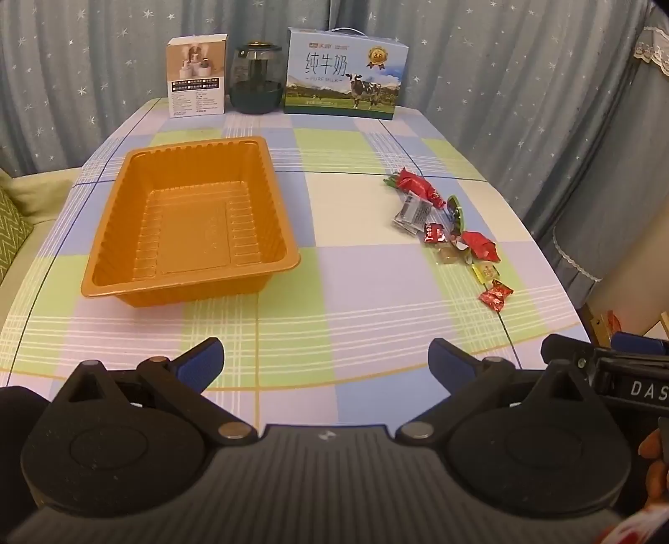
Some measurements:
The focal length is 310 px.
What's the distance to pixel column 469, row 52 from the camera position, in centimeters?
74.4 cm

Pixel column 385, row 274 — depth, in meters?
0.375 m

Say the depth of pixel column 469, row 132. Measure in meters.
1.019 m

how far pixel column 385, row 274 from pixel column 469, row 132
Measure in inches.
37.2 in

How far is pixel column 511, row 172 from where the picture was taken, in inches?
44.6 in

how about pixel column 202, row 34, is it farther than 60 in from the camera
no

